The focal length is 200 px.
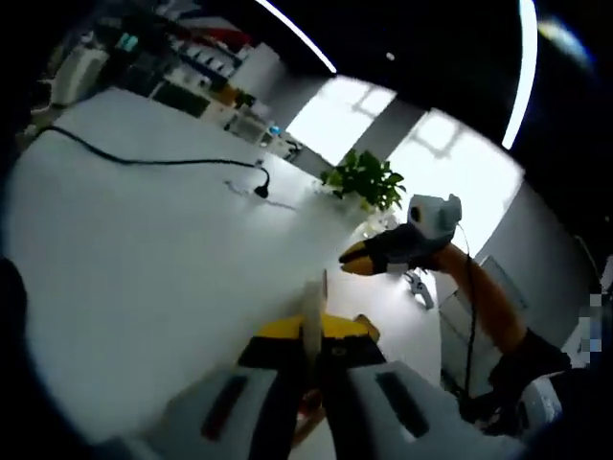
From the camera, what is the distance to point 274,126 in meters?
3.076

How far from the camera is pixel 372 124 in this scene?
2.806 meters

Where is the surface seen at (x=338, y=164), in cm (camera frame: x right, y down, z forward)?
(41.7, -100.0, 308.9)

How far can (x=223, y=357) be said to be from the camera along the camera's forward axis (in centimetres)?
12.3

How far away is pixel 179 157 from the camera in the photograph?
1.072ft

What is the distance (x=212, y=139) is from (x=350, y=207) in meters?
0.695

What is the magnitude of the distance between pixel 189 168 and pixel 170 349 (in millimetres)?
334

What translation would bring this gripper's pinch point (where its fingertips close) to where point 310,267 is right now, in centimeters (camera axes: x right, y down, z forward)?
(0.0, 2.0, 21.9)

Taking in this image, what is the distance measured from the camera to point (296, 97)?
3.896 meters

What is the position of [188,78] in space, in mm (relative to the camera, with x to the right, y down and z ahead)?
(-1677, -2006, 1741)

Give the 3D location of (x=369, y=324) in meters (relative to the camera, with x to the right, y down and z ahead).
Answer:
(0.082, 0.141, 0.258)

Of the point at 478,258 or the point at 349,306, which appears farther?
the point at 478,258

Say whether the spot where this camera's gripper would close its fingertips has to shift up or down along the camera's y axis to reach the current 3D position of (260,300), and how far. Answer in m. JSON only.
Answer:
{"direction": "down", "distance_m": 0.031}

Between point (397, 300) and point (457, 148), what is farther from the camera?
point (457, 148)

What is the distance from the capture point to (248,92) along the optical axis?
12.351 ft

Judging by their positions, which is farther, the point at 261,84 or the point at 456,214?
the point at 261,84

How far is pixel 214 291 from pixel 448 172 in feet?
9.189

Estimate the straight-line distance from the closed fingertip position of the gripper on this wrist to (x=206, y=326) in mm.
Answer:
94

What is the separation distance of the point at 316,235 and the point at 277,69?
16.820 feet

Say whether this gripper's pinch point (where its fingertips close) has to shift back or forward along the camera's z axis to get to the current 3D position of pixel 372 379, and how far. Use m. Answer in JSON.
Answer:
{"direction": "back", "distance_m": 0.075}

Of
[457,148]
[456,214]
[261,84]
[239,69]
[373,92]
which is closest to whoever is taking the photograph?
[456,214]

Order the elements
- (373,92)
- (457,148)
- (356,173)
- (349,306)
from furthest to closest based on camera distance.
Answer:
(373,92)
(457,148)
(356,173)
(349,306)

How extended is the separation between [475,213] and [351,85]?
313.1 cm

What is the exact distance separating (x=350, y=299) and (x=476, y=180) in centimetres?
263.2

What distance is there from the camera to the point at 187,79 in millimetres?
1739

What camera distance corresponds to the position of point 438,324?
1.871 feet

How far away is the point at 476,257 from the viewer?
5.857ft
